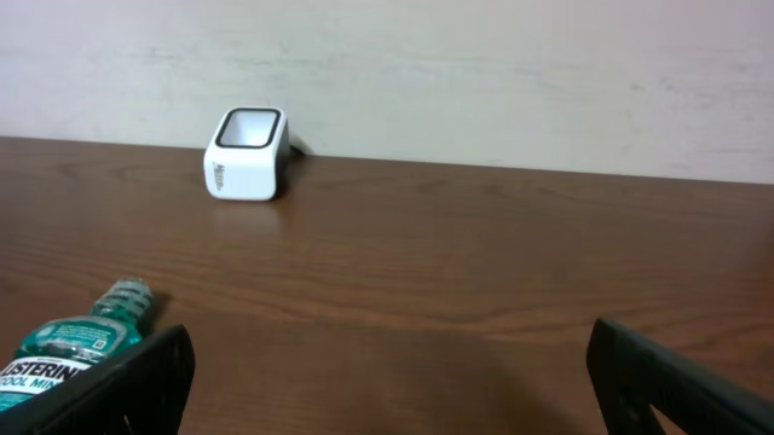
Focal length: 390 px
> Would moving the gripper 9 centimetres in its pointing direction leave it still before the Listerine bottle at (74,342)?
yes
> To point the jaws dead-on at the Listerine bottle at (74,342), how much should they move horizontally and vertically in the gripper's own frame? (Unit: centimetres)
left by 19 centimetres / down by 10 centimetres
